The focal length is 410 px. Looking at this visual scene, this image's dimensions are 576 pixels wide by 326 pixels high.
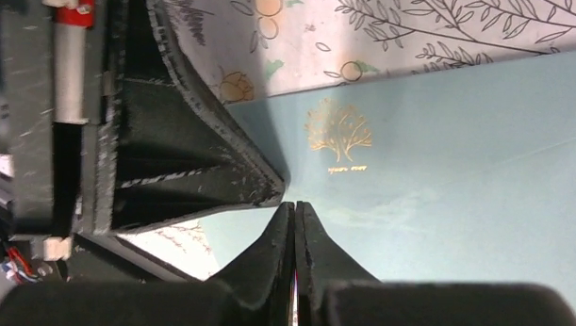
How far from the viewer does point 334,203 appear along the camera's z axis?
7.63 inches

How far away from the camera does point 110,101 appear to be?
0.400 ft

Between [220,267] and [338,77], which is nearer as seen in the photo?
[338,77]

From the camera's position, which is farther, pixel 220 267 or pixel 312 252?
pixel 220 267

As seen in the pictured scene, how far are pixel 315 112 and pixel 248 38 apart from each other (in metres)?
0.042

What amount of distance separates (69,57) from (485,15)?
0.402ft

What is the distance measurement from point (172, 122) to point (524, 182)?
13.0cm

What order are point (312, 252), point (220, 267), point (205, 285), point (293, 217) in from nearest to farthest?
point (205, 285) → point (312, 252) → point (293, 217) → point (220, 267)

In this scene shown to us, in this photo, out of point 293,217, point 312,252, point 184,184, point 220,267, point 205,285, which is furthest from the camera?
point 220,267

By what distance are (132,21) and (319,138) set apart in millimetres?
90

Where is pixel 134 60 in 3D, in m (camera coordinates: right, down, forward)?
(-0.047, -0.032, 0.126)

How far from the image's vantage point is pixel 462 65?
136mm

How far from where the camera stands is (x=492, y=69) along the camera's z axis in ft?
0.433

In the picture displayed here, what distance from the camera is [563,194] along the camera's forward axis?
0.459ft

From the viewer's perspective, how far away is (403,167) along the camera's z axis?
16.6cm

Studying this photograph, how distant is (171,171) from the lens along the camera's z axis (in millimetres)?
157

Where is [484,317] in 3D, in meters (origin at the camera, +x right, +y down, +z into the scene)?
(0.015, 0.012, 0.031)

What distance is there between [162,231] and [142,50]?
0.595 feet

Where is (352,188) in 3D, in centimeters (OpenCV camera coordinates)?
(2.9, 1.2, 18.4)

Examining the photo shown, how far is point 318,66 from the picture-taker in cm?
16.3

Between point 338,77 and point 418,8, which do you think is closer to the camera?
point 418,8

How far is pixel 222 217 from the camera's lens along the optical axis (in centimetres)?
24.1

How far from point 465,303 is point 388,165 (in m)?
0.140
